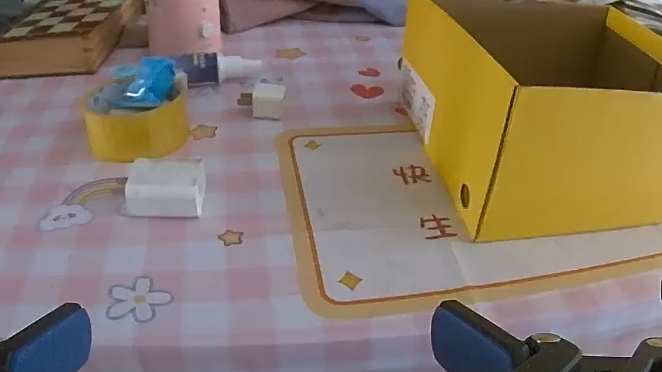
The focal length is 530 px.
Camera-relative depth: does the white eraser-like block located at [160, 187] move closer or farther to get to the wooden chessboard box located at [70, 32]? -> Farther.
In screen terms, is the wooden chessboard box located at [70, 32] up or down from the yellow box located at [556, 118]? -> Up.
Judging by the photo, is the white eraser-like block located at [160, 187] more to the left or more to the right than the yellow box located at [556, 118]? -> Left.
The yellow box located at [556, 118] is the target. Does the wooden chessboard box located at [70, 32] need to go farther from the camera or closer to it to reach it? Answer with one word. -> Closer.
